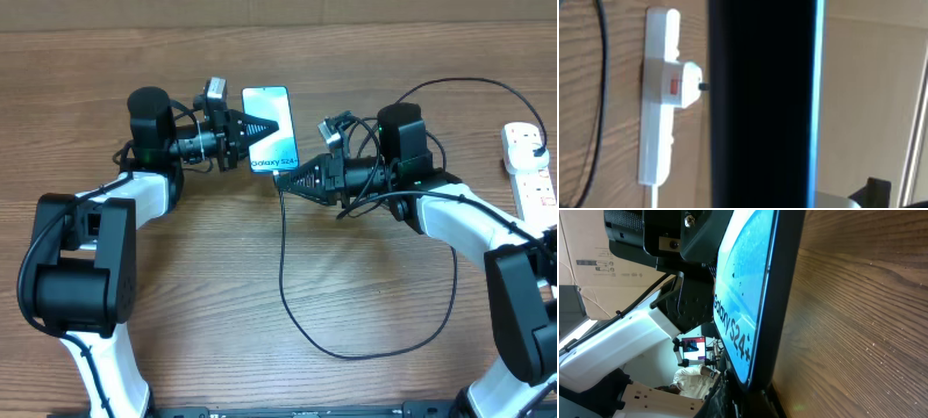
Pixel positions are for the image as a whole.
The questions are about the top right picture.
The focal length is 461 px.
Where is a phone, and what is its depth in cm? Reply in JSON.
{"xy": [762, 90], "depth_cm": 5.0}
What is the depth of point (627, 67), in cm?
45.8
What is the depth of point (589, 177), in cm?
38.2
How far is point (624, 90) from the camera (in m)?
0.457
